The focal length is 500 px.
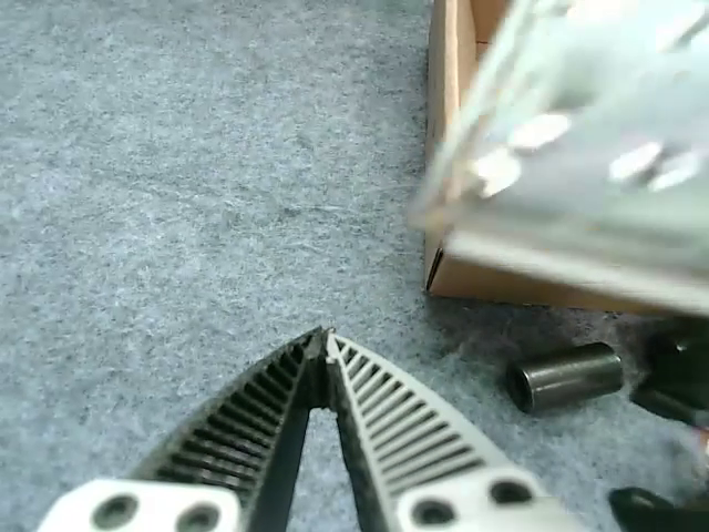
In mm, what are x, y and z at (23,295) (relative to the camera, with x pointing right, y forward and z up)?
(-127, 193, -11)

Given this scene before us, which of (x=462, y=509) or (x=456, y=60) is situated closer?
(x=462, y=509)

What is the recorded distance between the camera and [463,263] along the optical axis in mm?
167

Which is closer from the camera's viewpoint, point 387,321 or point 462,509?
point 462,509

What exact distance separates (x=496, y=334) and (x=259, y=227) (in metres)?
0.105

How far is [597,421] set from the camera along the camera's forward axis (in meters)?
0.175

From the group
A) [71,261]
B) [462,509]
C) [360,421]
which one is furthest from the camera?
[71,261]

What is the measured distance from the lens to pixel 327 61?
25.9cm

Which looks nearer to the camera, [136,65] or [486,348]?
[486,348]

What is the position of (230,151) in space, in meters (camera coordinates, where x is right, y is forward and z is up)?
(-0.056, 0.229, 0.053)

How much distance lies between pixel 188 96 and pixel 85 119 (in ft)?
0.159

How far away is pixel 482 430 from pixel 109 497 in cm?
12.9

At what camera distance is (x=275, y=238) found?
0.679 ft

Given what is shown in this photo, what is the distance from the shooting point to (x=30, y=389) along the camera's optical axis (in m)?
0.175

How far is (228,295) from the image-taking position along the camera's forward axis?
7.65 inches

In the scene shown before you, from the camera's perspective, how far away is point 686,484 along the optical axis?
0.165 meters

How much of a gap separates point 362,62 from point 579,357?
0.586 ft

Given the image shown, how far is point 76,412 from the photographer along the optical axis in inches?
6.77

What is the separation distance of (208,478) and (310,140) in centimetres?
17.9

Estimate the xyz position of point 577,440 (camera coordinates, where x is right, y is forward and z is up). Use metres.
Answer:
(0.076, 0.171, -0.059)

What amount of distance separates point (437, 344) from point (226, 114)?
0.482 feet

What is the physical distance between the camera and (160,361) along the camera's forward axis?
0.181m

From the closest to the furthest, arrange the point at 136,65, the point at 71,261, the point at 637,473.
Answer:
1. the point at 637,473
2. the point at 71,261
3. the point at 136,65
